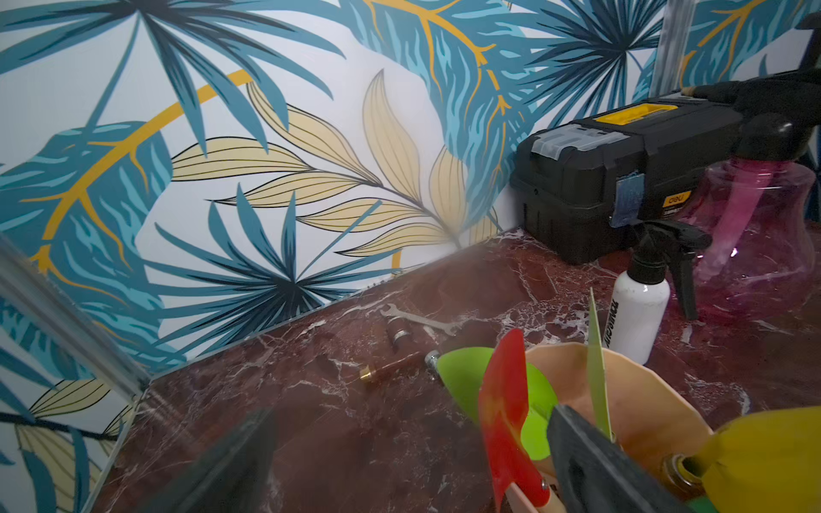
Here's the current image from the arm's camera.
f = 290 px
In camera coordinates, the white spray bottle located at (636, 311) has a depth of 0.310m.
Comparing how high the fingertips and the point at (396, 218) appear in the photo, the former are lower.
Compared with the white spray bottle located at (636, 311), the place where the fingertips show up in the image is lower.
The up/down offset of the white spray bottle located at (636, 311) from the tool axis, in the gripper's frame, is 0.103m down.
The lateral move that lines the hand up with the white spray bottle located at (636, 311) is 0.245m to the right.
